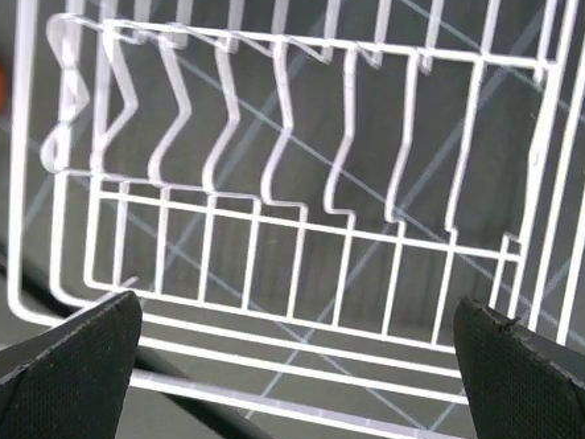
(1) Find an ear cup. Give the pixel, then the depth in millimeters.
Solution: There isn't an ear cup in this view.
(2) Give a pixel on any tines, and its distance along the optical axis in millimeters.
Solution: (62, 228), 370 mm
